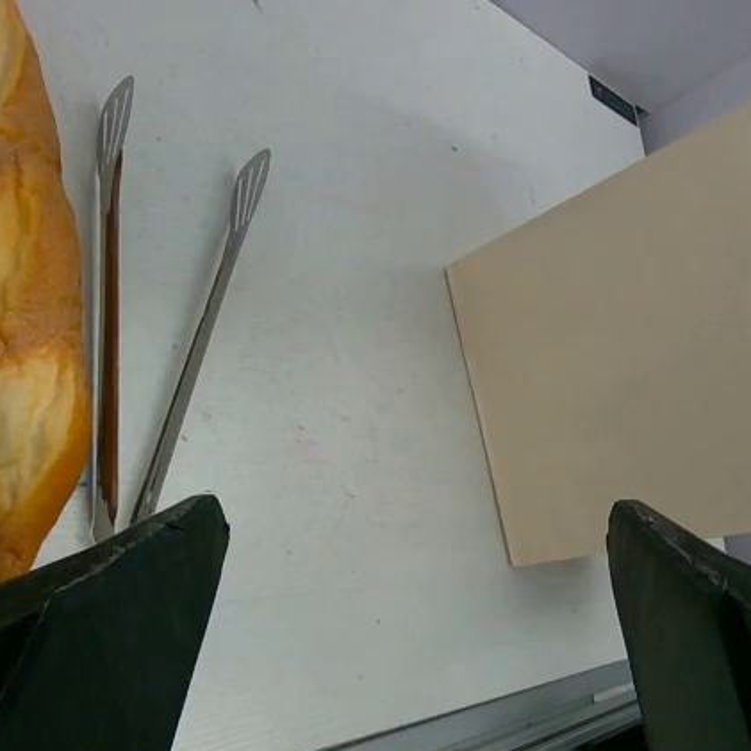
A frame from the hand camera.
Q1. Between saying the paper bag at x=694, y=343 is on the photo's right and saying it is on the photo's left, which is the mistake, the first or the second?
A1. The second.

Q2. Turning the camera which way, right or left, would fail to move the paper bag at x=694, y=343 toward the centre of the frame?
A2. Left.

